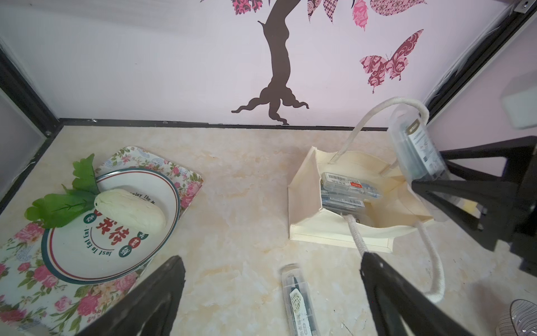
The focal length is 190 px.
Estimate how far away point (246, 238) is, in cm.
37.8
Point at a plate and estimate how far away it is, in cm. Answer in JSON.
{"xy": [87, 255], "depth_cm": 30.5}
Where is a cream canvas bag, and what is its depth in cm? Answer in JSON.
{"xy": [334, 233], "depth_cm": 37.4}
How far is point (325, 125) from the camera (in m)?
0.692
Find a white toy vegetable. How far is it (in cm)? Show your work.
Pixel: (130, 209)
Opposite edges: (97, 195), (164, 228)
Size in pixels = √((164 - 97)² + (228 - 195)²) = 75 px
True size ≈ 12.6 cm
Distance from the camera = focal length · true size / size in pixels = 190 · 12.6 / 75 = 31.9 cm
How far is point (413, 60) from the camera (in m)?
0.587
